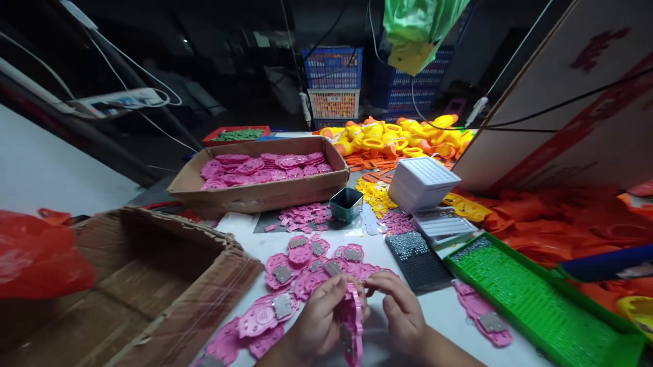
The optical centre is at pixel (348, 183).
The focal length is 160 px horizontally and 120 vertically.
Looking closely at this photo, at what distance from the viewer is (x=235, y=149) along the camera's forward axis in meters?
0.594

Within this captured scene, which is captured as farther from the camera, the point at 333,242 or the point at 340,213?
the point at 340,213

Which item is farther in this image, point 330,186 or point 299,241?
point 330,186

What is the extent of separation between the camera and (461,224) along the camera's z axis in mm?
426

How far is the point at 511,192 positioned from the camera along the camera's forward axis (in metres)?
0.504

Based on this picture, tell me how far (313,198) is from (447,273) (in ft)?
1.311

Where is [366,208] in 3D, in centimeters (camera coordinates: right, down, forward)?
(5.5, 10.4, 49.7)

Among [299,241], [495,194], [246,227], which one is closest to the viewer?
[299,241]

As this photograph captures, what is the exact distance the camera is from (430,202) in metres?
0.422

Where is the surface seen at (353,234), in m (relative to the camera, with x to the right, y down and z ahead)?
(0.013, 0.180, 0.428)

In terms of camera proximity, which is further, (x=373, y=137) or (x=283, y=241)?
(x=373, y=137)

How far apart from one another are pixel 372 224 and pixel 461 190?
1.231 feet

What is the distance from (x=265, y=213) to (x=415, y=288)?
44.7 cm

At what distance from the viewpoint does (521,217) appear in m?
0.452

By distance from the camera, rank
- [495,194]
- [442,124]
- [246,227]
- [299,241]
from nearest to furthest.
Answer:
[299,241] → [246,227] → [495,194] → [442,124]

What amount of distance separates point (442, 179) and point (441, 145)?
16.89 inches

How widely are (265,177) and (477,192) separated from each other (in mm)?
728

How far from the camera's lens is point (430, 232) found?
1.297 feet

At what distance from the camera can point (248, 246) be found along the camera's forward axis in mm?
404

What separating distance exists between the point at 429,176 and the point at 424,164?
0.064 meters

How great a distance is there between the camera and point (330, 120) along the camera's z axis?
2.024m

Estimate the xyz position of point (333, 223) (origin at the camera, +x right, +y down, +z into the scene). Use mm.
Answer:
(-41, 151, 454)

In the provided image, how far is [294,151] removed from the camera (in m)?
0.655
